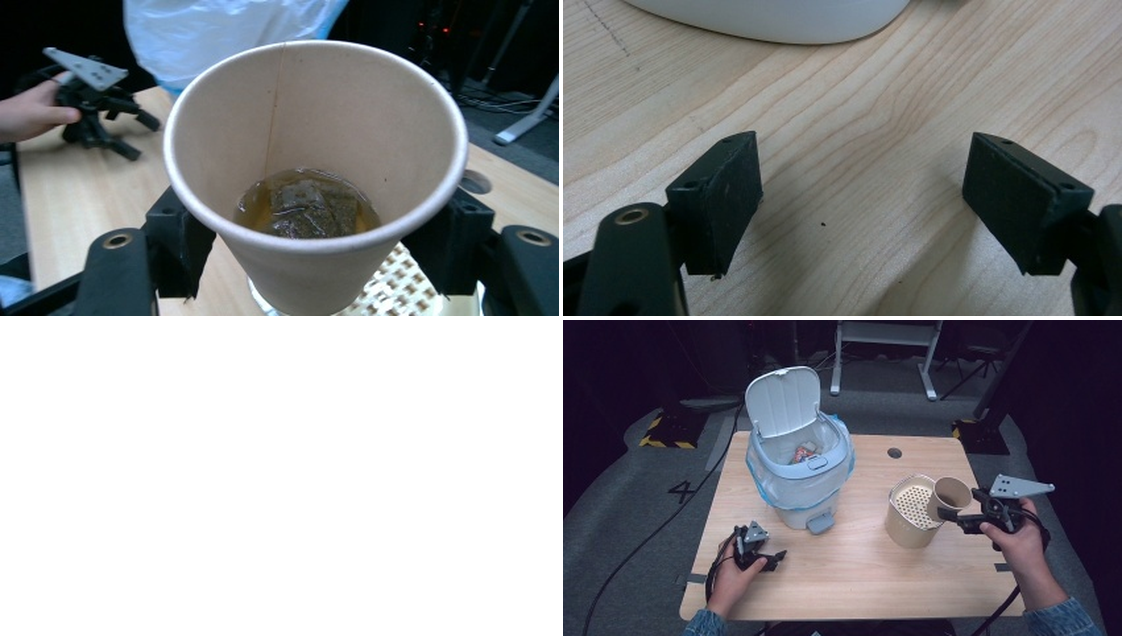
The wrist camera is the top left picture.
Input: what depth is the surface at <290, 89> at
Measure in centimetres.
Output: 9.6 centimetres from the camera.
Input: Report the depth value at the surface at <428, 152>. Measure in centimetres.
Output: The depth is 7.2 centimetres.
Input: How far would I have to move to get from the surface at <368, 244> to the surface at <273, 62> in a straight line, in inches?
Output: I'd say 2.5 inches.
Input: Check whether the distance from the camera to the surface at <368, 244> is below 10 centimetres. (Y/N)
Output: Y
